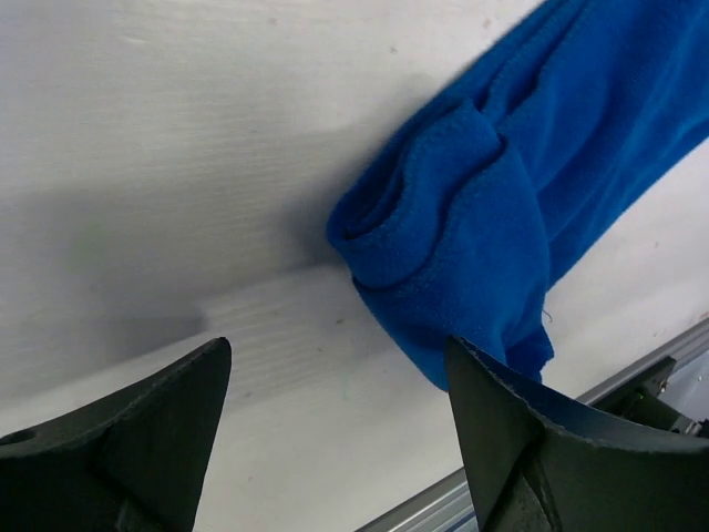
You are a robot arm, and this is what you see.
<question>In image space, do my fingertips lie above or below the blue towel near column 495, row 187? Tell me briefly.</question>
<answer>In the camera image, the fingertips are below the blue towel near column 495, row 187.</answer>
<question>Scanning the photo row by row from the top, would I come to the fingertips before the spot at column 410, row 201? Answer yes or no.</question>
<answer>No.</answer>
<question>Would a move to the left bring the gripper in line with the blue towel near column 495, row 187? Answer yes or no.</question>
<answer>no</answer>
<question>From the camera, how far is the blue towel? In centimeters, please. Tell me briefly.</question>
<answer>About 16.4 cm from the camera.</answer>
